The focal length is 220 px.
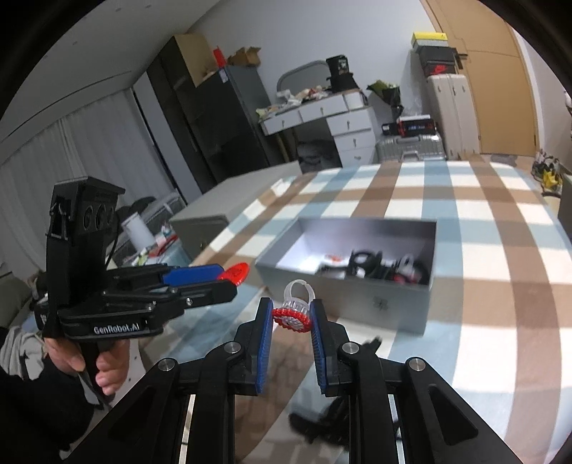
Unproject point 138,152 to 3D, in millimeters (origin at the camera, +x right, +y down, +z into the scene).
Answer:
(-2285, -1426, 2459)

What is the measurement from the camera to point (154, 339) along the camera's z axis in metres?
0.284

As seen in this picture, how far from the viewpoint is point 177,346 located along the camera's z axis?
25.9cm

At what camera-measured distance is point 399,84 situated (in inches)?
53.59

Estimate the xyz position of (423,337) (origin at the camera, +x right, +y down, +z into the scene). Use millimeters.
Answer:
(118, 80, 161)

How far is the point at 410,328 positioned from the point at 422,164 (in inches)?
18.67

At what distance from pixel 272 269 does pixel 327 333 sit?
0.470 feet

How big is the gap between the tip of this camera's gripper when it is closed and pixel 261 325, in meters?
0.038

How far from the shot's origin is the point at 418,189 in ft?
1.219

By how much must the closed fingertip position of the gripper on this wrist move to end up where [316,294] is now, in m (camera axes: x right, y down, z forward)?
(0.022, 0.009, 0.080)

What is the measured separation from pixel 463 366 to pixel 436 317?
0.058 metres

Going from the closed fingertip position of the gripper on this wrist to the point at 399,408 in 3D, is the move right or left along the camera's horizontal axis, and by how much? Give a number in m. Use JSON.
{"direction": "right", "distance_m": 0.037}

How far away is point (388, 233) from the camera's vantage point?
0.755ft

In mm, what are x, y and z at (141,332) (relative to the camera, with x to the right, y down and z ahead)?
(-88, 49, 99)

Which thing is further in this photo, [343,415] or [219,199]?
[219,199]

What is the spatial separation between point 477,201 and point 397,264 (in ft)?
0.750

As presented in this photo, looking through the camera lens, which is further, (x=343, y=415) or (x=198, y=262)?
(x=198, y=262)

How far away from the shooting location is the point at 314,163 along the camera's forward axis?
192.9 cm

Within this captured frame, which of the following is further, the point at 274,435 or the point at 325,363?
the point at 274,435

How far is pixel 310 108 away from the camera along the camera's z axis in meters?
1.486

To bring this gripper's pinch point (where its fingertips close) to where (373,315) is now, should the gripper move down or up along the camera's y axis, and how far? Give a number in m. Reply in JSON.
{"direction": "down", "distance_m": 0.024}

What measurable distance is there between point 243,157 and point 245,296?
2.092 meters

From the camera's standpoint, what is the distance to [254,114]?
5.887 ft

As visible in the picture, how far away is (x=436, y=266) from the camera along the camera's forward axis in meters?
0.216

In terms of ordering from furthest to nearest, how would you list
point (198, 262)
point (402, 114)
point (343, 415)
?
point (402, 114)
point (198, 262)
point (343, 415)

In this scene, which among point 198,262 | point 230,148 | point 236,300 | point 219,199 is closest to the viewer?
point 236,300

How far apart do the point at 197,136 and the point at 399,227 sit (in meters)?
2.699
